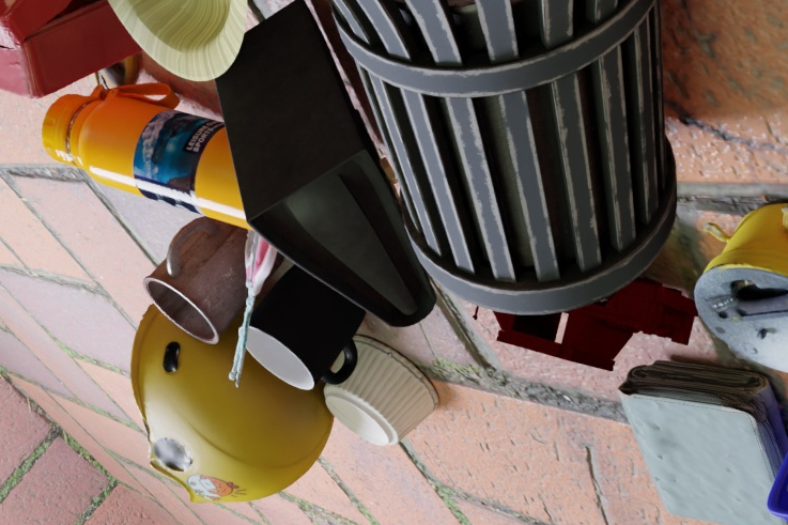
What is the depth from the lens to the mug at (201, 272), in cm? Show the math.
Opposite edges: (202, 217), (202, 342)
Physical size across the view ≈ 11.7 cm
Apparent size = 342 - 217 = 125 px
Focal length ≈ 980 px
Distance from the camera = focal length · physical size / apparent size = 980 · 11.7 / 125 = 91.7 cm
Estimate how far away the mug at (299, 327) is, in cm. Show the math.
Opposite edges: (331, 288), (271, 374)
Physical size across the view ≈ 9.5 cm
Apparent size = √((331 - 271)² + (374 - 288)²) = 105 px
Distance from the camera = focal length · physical size / apparent size = 980 · 9.5 / 105 = 88.7 cm
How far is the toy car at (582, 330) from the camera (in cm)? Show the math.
Opposite edges: (506, 343), (692, 299)
Physical size across the view ≈ 12.3 cm
Apparent size = √((692 - 506)² + (343 - 299)²) = 191 px
Distance from the camera = focal length · physical size / apparent size = 980 · 12.3 / 191 = 63.1 cm
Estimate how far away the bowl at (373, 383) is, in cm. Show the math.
Opposite edges: (351, 342), (438, 400)
Physical size across the view ≈ 10.5 cm
Apparent size = √((438 - 351)² + (400 - 342)²) = 105 px
Distance from the camera = focal length · physical size / apparent size = 980 · 10.5 / 105 = 98.0 cm
